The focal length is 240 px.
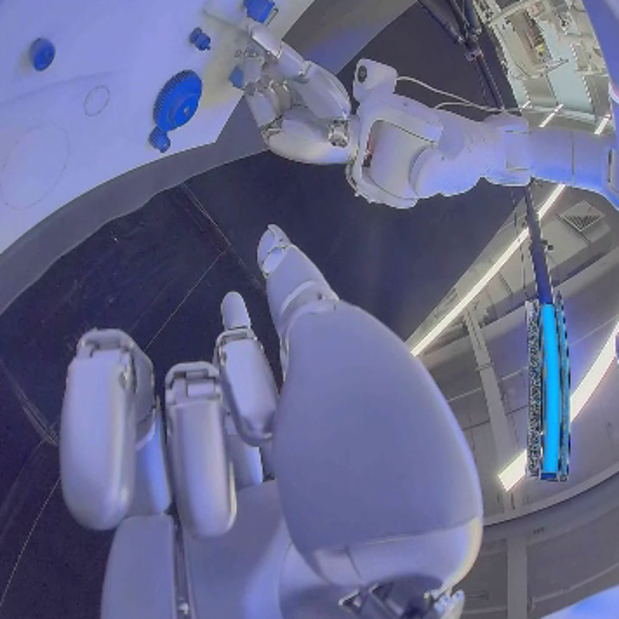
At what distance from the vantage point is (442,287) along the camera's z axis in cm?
126.8

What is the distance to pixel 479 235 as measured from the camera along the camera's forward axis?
116.3 cm

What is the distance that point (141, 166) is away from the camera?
24.1 centimetres

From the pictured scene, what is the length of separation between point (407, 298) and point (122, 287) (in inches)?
53.28

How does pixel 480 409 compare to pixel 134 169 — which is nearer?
pixel 134 169

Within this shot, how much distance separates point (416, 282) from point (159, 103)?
51.30 inches

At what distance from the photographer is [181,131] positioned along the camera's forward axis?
26.5 centimetres

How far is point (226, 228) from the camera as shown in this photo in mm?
1031

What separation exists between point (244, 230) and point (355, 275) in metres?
0.579

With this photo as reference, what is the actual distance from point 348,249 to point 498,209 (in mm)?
968

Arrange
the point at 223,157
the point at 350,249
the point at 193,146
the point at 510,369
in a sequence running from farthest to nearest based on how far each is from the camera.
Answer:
the point at 510,369 > the point at 350,249 > the point at 223,157 > the point at 193,146

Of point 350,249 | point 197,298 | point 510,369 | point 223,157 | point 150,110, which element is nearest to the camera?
point 150,110

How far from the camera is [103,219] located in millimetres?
235

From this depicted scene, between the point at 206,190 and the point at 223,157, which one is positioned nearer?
the point at 223,157

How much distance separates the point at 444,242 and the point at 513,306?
7.880ft

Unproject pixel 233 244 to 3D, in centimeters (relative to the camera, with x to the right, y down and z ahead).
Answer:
(-35.3, -25.1, 106.2)

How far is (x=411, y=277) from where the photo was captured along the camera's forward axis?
1226 mm

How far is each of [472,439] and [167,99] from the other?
3.186m

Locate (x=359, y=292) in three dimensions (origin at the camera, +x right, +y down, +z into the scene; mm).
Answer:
(264, -73, 1239)

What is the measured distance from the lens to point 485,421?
2168 millimetres

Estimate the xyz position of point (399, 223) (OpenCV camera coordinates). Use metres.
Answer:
(0.445, -0.350, 1.107)

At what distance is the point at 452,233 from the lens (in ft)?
3.761

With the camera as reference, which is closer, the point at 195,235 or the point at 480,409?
the point at 195,235
